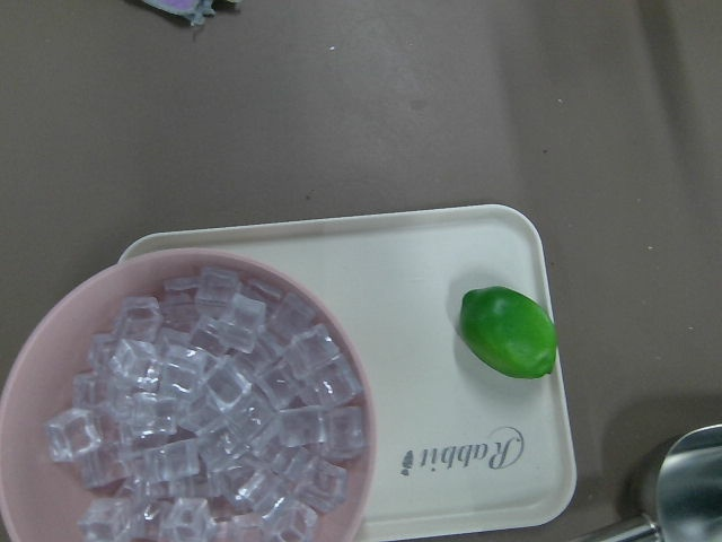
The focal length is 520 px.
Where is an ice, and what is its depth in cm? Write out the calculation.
Position in the image: (71, 431)
Edge pixels: (63, 411), (79, 456)
Span in the image = sqrt((79 - 63)^2 + (456 - 411)^2) = 48 px
True span ≈ 2.9 cm
Distance from the camera = focal length * true span / span in the image = 520 * 2.9 / 48 = 31.4 cm
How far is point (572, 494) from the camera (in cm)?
35.3
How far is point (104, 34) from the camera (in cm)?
40.7
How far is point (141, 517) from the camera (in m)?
0.300
